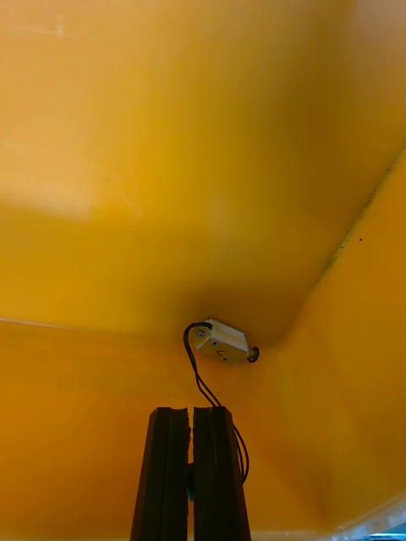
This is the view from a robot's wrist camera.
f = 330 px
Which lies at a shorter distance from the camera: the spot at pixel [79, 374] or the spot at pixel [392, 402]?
spot at pixel [392, 402]
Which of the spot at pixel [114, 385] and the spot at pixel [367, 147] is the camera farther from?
spot at pixel [114, 385]
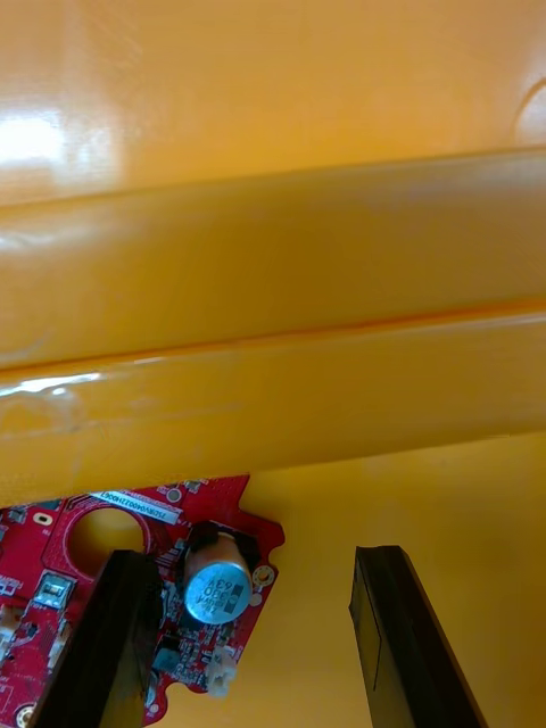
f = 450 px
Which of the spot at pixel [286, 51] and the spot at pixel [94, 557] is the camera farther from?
spot at pixel [94, 557]
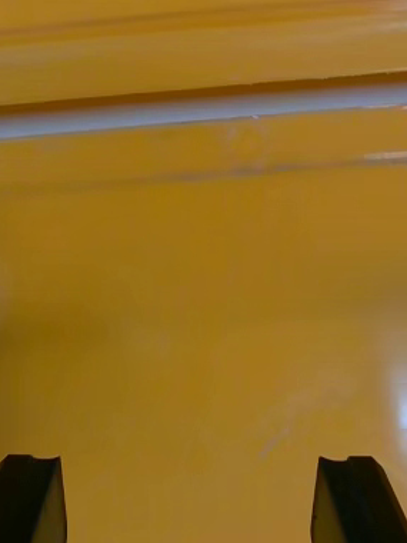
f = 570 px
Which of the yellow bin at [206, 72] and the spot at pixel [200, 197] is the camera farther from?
spot at pixel [200, 197]
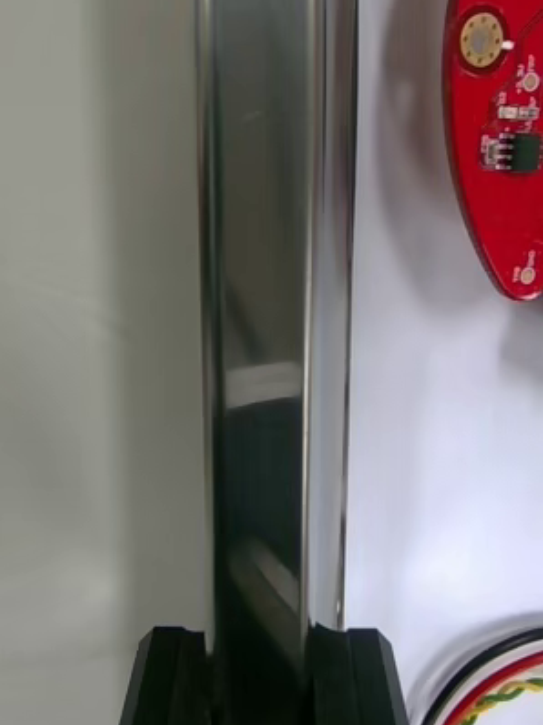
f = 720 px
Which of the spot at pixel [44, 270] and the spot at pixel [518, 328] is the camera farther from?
spot at pixel [518, 328]
